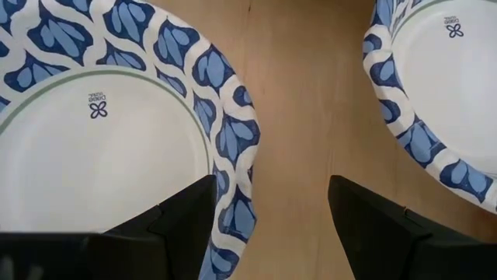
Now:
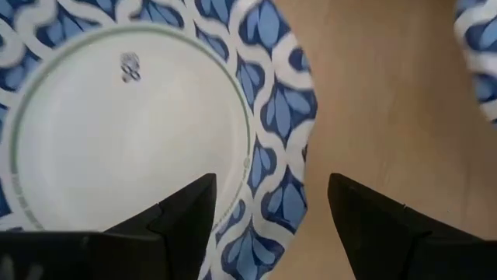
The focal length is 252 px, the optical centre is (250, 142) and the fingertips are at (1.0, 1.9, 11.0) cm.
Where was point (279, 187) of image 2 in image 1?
[231, 203]
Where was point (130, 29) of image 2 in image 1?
[97, 72]
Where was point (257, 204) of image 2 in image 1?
[215, 219]
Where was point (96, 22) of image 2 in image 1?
[65, 68]
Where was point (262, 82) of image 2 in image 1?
[214, 115]
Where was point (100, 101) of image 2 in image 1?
[69, 137]
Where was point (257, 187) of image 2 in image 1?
[215, 205]
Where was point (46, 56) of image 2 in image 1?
[15, 99]
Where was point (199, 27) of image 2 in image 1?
[159, 70]
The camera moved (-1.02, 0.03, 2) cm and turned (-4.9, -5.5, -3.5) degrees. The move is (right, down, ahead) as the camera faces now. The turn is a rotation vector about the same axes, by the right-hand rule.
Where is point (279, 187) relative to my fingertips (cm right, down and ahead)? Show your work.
In image 1: (231, 203)
Lens distortion: small
With the camera's turn undone = (231, 203) rotated by (4.9, 5.5, 3.5) degrees = (252, 180)
Shift in x = 252 - 279 = -27 px
Pixels from centre = 252 - 250 = 2 px
Depth = (focal length * move right - pixels from centre * move ahead) / shift = (252 * (-1.02) - 2 * 2) / (-27) = (-257.04 - 4) / (-27) = -261.04 / (-27) = 9.7 cm
Right of the camera = (x - centre x) * depth / focal length = (279 - 250) * 9.7 / 252 = 1.1 cm
Down from the camera = (y - centre y) * depth / focal length = (187 - 142) * 9.7 / 252 = 1.7 cm
From the fingertips = (right, down, depth) - fingertips = (1.1, 1.7, 9.7) - (1.0, 1.9, 11.0) = (0.1, -0.2, -1.3) cm
Is that point where the fingertips would close? yes
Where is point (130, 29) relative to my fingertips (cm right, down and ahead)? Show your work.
In image 1: (97, 72)
Lens distortion: small
With the camera's turn undone = (97, 72) rotated by (4.9, 5.5, 3.5) degrees = (130, 44)
Shift in y = 44 - 29 = 15 px
Pixels from centre = 44 - 142 = -98 px
Depth = (focal length * move down - pixels from centre * move ahead) / shift = (252 * 0.03 - (-98) * 2) / 15 = (7.56 - (-196)) / 15 = 203.56 / 15 = 13.6 cm
Right of the camera ≈ -6.6 cm
Down from the camera ≈ -6.2 cm
From the fingertips = (right, down, depth) - fingertips = (-6.6, -6.2, 13.6) - (1.0, 1.9, 11.0) = (-7.6, -8.1, 2.6) cm
Is that point where the fingertips would close? no
